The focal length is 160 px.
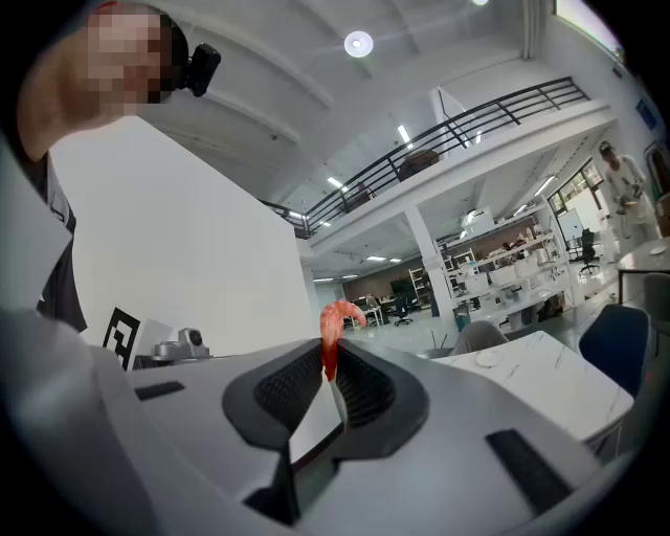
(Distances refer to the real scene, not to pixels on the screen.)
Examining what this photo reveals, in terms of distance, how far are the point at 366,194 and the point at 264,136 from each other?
3113 millimetres

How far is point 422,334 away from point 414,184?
139.75 inches

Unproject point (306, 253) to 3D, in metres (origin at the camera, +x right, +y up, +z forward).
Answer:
(-0.631, 0.261, 3.697)

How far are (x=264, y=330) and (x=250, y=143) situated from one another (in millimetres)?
4773

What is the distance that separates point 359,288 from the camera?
754.7 centimetres

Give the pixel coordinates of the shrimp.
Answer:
[336, 320]

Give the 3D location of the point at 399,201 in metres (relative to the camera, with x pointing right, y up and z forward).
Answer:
(1.148, 1.096, 2.508)

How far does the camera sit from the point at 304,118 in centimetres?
302.0

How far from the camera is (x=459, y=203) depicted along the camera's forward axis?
116.18 inches

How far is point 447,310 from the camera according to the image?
2034 millimetres

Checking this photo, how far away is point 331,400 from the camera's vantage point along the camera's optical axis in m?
1.115

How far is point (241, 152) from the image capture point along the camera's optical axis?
11.520 feet

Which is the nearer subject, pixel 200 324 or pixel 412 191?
pixel 200 324

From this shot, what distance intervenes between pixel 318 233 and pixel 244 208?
2556mm

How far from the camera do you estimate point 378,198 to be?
8.726ft

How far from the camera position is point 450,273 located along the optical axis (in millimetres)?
2073

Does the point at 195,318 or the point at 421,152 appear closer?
the point at 195,318

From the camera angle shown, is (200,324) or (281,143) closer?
(200,324)
